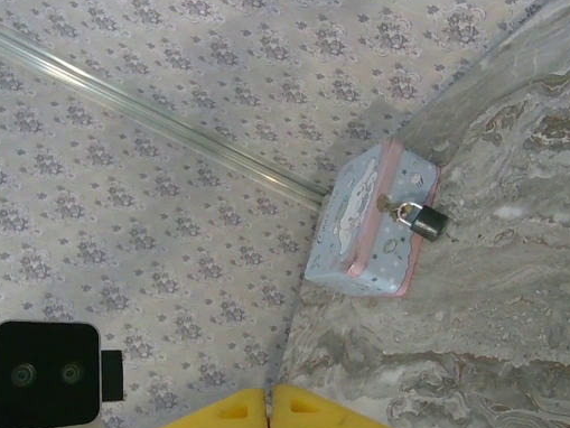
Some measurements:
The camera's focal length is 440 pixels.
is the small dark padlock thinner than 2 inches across Yep.
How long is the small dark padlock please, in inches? Roughly 2 inches at its longest.
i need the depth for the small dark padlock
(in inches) 19 inches.
